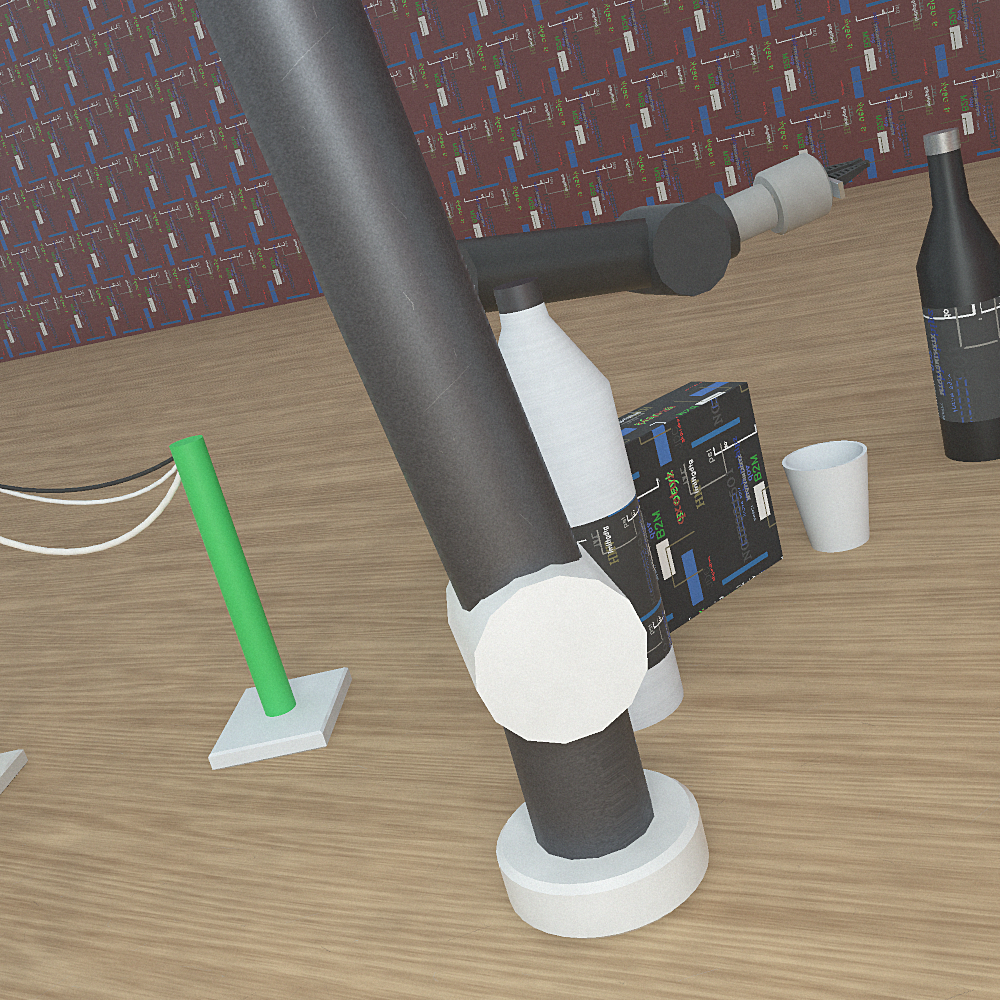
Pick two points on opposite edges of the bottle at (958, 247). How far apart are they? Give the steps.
Real size ~ 30.3 cm
Opposite edges: (958, 128), (958, 460)
Size in the image = 460 - 128 = 332 px
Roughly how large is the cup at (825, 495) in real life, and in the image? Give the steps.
Real size ~ 9.8 cm
Opposite edges: (824, 442), (827, 551)
Size in the image = sqrt((827 - 824)**2 + (551 - 442)**2) = 109 px
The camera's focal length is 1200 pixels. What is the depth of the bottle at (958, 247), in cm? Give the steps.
Distance = focal length * real size / size in the image = 1200 * 30.3 / 332 = 109.5 cm
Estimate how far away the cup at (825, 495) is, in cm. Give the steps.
Distance = focal length * real size / size in the image = 1200 * 9.8 / 109 = 107.9 cm
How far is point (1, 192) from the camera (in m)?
4.71
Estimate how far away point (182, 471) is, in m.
0.90
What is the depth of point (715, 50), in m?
3.26
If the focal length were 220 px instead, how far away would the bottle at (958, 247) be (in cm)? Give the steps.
Distance = focal length * real size / size in the image = 220 * 30.3 / 332 = 20.1 cm
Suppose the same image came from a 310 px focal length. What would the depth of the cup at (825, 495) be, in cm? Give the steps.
Distance = focal length * real size / size in the image = 310 * 9.8 / 109 = 27.9 cm
